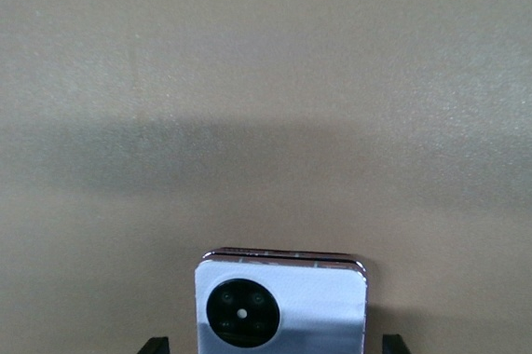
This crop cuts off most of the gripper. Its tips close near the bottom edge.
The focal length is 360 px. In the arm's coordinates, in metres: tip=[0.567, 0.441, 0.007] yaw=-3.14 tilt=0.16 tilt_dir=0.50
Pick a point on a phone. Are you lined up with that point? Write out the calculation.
Phone: pixel (280, 347)
Spot straight below the gripper: (276, 342)
Gap right in the picture ≈ 0.004 m
Gap up in the picture ≈ 0.005 m
Picture right, in the arm's axes = (cos(yaw), sin(yaw)) = (cos(-3.14), sin(-3.14)) = (-1.000, -0.002)
Picture up, in the arm's axes = (-sin(yaw), cos(yaw)) = (0.002, -1.000)
Move = gap right * picture right + gap up * picture up = 0.004 * (-1.000, -0.002) + 0.005 * (0.002, -1.000) = (-0.004, -0.005) m
Goal = tip + move = (0.567, 0.441) + (-0.004, -0.005) = (0.563, 0.436) m
Length of the move = sqrt((-0.004)^2 + (-0.005)^2) = 0.006 m
Lined up (within 0.02 m)? 0.006 < 0.02, so yes
